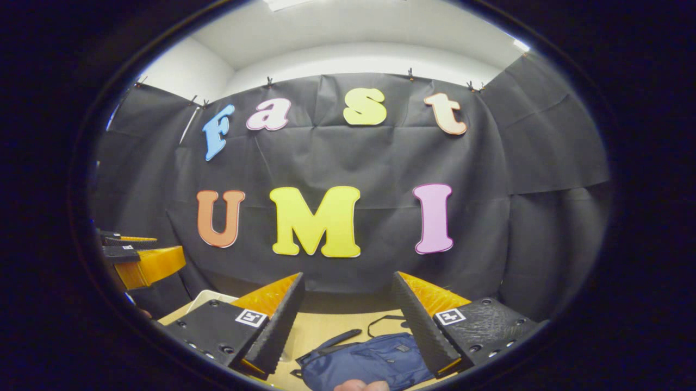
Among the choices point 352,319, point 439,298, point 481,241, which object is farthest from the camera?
point 352,319

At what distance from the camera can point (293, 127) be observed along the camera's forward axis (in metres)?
0.657

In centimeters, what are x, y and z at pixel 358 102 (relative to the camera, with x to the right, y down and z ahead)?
(5.9, -53.4, 63.6)

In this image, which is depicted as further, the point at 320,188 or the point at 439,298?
the point at 320,188

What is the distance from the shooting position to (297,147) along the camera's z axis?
2.151 feet

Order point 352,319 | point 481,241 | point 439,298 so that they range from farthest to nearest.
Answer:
point 352,319 → point 481,241 → point 439,298

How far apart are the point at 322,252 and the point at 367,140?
0.515m

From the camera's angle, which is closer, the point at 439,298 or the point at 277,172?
the point at 439,298

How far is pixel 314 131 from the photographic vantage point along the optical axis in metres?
0.654

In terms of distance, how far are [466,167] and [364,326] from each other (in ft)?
2.867

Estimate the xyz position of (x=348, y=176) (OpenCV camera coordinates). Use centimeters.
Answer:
(1.5, -14.9, 64.5)

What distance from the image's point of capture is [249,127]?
666 millimetres

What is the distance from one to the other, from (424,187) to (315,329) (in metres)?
0.791

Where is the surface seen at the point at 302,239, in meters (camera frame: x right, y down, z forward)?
(-0.160, 0.117, 0.657)

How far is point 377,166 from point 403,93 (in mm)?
449

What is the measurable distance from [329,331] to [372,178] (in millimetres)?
724

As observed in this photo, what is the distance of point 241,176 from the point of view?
2.209ft

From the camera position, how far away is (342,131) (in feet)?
2.109

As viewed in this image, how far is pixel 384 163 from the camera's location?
0.637m

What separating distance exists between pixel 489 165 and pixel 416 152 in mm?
377

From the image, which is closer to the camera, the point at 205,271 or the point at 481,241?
the point at 481,241

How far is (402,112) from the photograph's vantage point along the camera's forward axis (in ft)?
2.047

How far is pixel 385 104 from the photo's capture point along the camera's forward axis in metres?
0.629
